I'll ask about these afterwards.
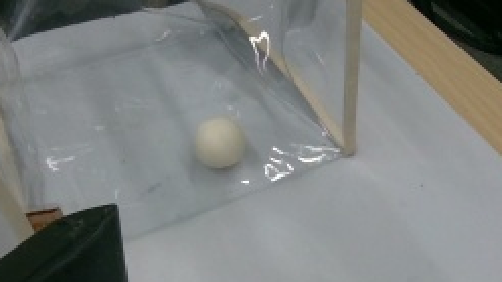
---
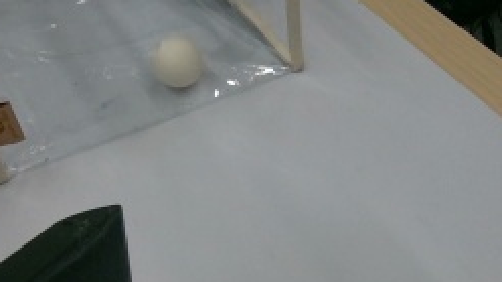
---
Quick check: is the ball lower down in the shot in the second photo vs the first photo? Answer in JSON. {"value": "no"}
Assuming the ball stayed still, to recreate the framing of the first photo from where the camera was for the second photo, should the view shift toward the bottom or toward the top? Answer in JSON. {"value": "toward the top"}
